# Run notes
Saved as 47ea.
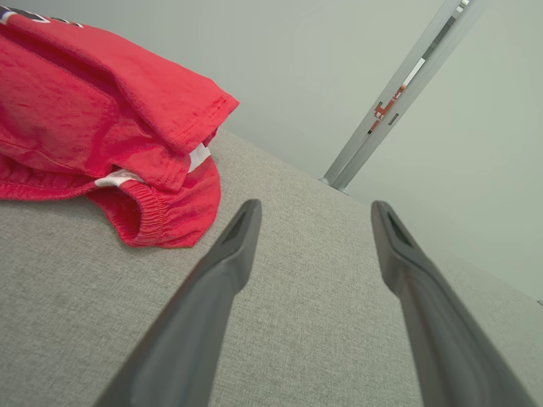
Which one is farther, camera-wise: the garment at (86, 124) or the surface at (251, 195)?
the surface at (251, 195)
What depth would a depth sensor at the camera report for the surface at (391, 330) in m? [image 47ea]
0.272 meters
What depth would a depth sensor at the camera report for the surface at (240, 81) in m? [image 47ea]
0.676 meters
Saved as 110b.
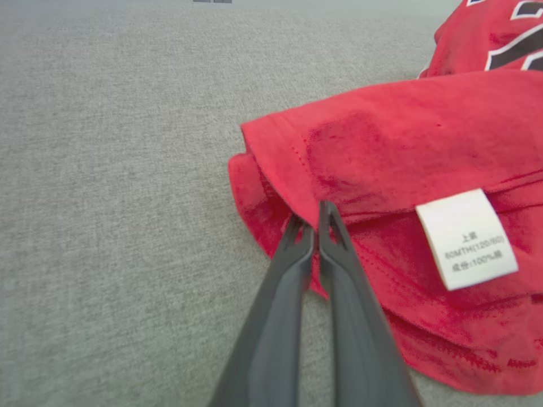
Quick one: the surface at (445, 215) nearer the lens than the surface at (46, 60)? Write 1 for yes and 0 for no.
1
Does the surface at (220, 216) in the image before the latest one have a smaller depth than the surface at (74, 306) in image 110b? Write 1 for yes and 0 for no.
0
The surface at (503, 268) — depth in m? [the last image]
0.082 meters
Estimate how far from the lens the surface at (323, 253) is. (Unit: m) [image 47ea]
0.315 meters
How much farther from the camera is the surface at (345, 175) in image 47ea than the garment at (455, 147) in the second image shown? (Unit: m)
0.674 meters
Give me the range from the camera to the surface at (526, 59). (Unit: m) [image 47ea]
0.536 meters
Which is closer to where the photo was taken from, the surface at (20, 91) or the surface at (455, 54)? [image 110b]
the surface at (455, 54)
